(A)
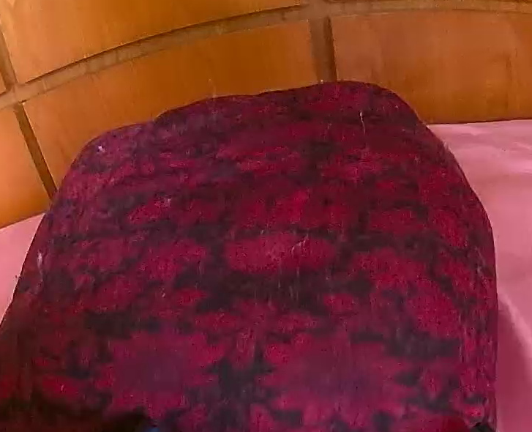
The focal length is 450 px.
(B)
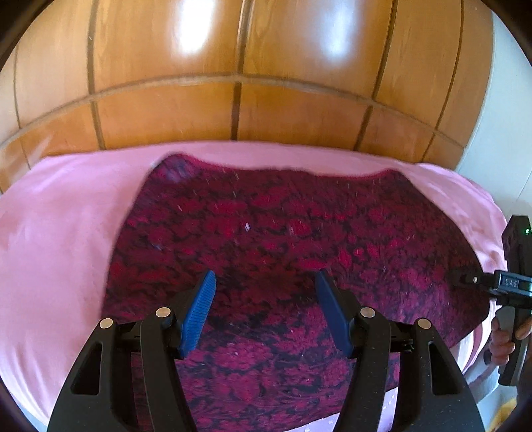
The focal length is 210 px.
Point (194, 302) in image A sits 132 mm from the camera.
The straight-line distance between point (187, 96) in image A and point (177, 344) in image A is 435 mm.
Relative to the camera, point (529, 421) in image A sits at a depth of 168 mm.
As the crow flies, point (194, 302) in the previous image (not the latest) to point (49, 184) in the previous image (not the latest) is 501 mm.
